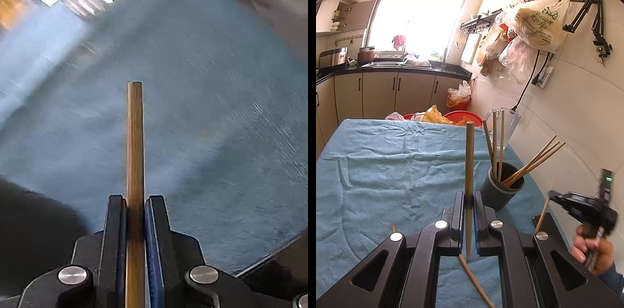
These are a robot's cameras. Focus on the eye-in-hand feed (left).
Measured from the camera, the spot at pixel (282, 270) is 6.4 in away.
The spot at pixel (46, 193) and the spot at pixel (213, 145) differ in depth, and the closer of them is the spot at pixel (213, 145).
The distance between the lens and the spot at pixel (240, 103) is 8.7 in.
The depth of the spot at pixel (187, 215) is 8.4 in.
The spot at pixel (36, 203) lies at roughly 8.6 in from the camera.
The 3D distance between the spot at pixel (213, 145) and the spot at pixel (187, 215) comes to 1.9 in.
In this image, the depth of the spot at pixel (20, 77) is roughly 15.5 in.
The spot at pixel (240, 103) and the spot at pixel (20, 77) sit about 11.1 in from each other.
